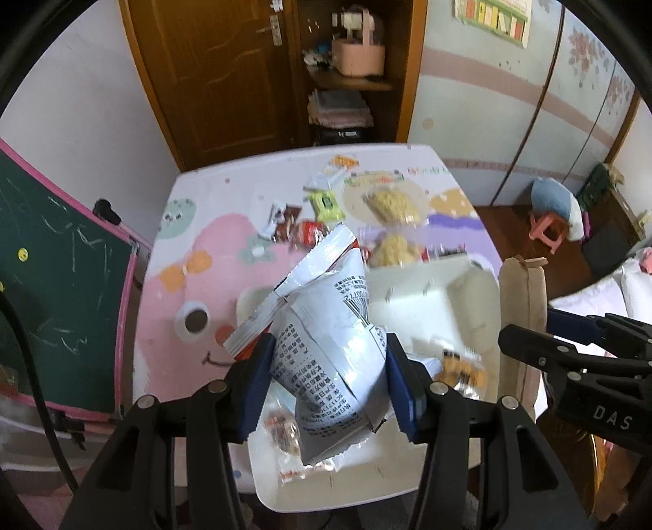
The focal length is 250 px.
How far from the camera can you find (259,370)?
0.087 metres

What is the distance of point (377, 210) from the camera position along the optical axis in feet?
1.445

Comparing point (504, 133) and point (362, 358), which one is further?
point (504, 133)

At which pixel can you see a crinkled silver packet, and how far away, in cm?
(326, 347), 9.6 cm

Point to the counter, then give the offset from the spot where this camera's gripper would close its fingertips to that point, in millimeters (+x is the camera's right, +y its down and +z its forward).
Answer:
(212, 212), offset (-224, -163, 325)

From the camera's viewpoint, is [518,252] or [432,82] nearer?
[432,82]

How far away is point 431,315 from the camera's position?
337 mm

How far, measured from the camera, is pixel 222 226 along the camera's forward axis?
436 mm

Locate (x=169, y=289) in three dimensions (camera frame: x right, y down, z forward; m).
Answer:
(-0.268, 0.023, 0.375)

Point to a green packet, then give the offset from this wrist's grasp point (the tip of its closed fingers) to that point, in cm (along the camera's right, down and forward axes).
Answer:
(324, 204), offset (0.1, -16.2, 29.9)

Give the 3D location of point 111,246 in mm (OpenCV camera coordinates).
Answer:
(-584, -84, 498)

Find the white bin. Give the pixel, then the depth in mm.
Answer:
[469, 302], 323 mm

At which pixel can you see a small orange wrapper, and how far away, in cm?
(463, 367), 25.9 cm

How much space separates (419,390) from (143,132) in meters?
1.588

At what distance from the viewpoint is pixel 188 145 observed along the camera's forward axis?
131.0cm

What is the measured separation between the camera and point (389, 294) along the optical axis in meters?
0.331

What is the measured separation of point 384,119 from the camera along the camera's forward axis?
0.923 meters

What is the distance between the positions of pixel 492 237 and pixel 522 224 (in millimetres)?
385

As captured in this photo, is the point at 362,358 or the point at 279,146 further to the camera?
the point at 279,146

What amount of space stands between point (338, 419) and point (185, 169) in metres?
1.866

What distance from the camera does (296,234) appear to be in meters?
0.413

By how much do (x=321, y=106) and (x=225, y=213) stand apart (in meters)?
0.942

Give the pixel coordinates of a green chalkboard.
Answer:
(61, 261)
